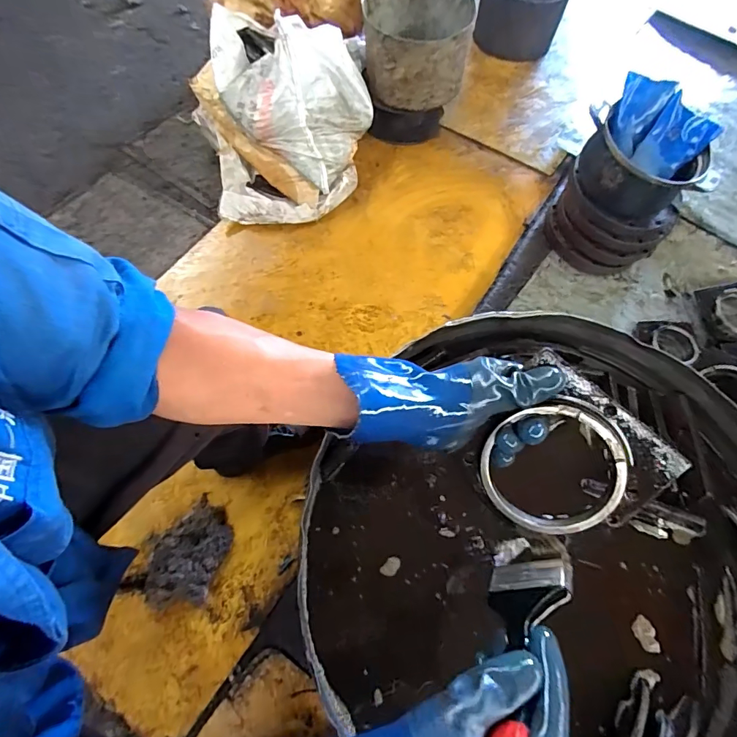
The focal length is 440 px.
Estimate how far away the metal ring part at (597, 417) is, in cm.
38.7
